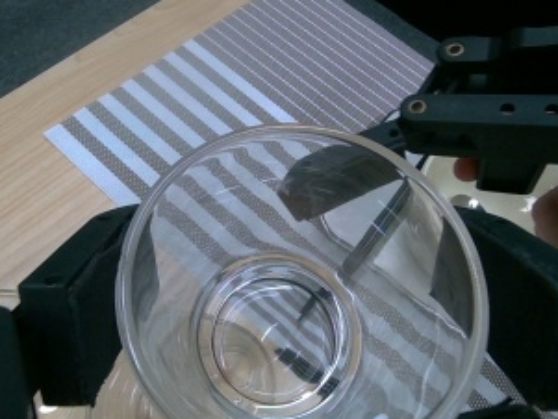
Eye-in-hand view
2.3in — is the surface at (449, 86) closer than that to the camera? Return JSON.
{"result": false}
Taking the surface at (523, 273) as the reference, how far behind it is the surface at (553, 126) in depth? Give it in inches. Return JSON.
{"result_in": 1.6}
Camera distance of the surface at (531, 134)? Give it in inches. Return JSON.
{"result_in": 4.6}
